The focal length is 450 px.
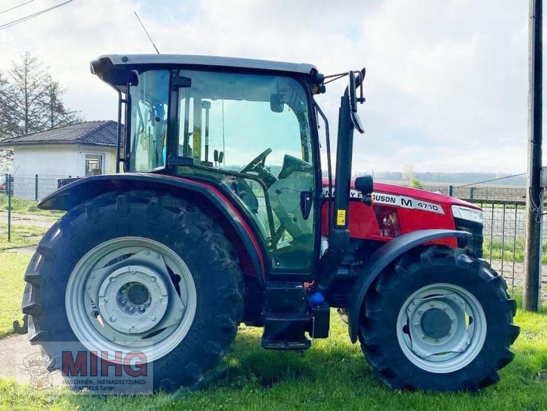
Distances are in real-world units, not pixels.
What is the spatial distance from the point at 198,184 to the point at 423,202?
6.33 feet

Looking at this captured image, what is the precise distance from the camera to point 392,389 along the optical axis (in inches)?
128

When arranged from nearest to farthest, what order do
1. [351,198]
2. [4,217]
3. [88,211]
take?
[88,211] < [351,198] < [4,217]

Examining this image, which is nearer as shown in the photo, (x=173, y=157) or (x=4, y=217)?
(x=173, y=157)

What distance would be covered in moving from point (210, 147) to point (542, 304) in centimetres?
518

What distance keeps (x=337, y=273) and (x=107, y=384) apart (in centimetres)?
187

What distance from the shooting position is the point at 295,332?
328 centimetres

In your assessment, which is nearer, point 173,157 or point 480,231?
point 173,157

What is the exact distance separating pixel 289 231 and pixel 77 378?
1.85 metres

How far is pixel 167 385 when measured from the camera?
10.1ft

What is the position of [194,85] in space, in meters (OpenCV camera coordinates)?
(-0.60, -0.90, 3.35)

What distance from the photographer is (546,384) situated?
11.5 ft

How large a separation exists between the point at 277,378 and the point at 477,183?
15.3 feet

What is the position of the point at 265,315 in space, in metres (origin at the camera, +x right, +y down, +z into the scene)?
(-0.06, 0.82, 3.31)

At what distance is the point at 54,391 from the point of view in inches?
123

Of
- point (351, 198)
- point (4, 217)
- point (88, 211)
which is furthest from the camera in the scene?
point (4, 217)

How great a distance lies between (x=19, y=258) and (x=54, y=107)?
26896 mm

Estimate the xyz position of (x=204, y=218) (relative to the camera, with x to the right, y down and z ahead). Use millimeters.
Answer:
(-494, 90, 3184)

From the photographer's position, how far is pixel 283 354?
3932 mm

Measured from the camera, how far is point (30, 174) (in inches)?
938

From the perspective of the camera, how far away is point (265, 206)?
3.47 metres

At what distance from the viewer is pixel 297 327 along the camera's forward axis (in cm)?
327
